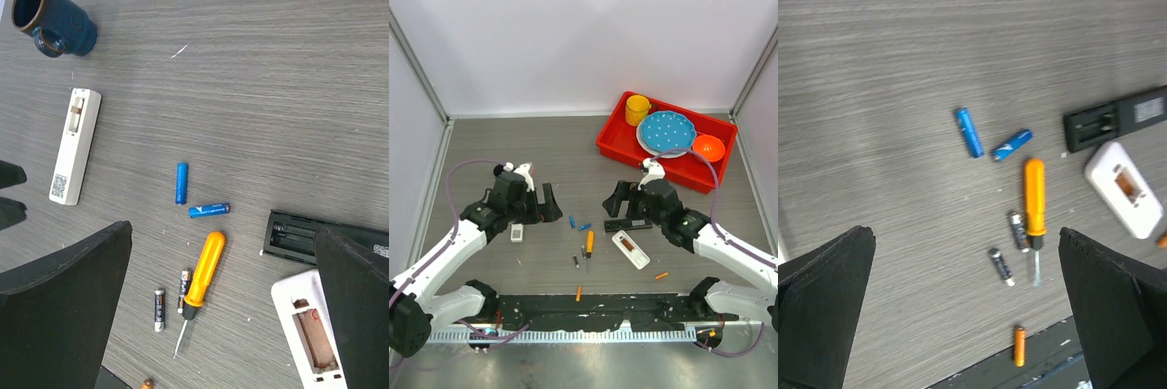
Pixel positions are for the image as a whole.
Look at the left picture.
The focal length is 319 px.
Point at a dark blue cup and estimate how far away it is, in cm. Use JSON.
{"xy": [52, 28], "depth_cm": 37.2}
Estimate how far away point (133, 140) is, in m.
0.38
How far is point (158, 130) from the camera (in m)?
0.36
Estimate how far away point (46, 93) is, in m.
0.47
